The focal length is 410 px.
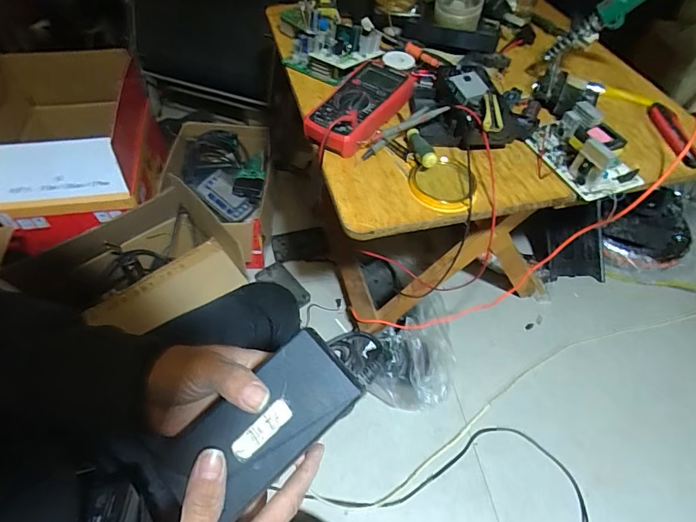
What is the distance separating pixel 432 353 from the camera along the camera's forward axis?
35.30 inches

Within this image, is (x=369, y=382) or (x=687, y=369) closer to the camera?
(x=369, y=382)

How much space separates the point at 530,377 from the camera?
0.98 meters

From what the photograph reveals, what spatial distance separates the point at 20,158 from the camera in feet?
2.76

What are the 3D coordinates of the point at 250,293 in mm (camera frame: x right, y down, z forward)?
(-153, 50, 642)

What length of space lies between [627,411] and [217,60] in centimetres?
138.3

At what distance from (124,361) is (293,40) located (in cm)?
63.1

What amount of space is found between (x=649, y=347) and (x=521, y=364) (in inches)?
12.99

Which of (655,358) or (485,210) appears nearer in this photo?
(485,210)

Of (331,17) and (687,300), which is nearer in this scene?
(331,17)

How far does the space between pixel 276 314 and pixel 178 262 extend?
0.26 meters

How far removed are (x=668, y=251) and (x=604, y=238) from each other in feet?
0.55

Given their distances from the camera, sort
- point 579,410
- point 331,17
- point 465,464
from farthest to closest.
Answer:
point 579,410 > point 465,464 > point 331,17

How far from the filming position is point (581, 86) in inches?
28.36

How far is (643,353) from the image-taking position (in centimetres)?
101.6

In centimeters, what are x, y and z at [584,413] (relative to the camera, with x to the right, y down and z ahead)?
(54.1, 35.0, 94.2)

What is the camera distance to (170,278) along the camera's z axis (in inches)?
29.22

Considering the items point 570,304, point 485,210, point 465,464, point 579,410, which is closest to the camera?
point 485,210

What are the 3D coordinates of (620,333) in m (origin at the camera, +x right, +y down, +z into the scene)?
(0.684, 0.181, 1.032)

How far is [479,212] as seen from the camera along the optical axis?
547mm

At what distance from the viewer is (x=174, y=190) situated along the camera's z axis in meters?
0.76

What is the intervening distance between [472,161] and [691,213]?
108.6 cm

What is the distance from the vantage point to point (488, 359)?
1008 mm
